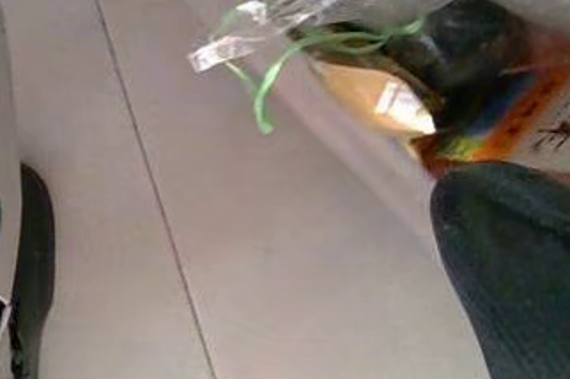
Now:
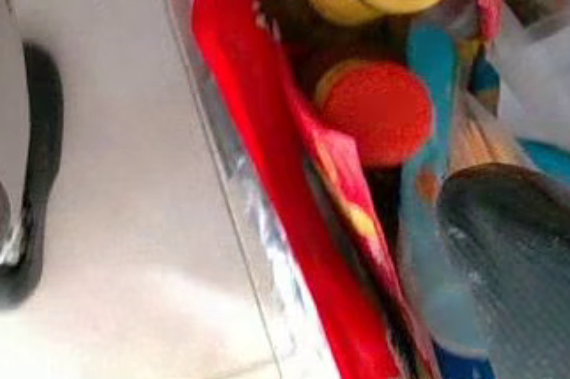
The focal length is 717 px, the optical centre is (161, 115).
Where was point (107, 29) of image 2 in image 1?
out of view
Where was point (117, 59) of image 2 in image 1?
out of view
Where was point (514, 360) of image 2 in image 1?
on the gripper
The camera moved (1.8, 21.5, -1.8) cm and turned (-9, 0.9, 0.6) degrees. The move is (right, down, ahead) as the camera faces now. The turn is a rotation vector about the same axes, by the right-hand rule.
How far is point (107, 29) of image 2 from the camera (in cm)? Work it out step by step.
In image 1: out of view, so can't triangulate
Depth: about 59.8 cm
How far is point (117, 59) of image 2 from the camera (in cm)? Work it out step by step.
In image 1: out of view, so can't triangulate
Depth: about 60.1 cm
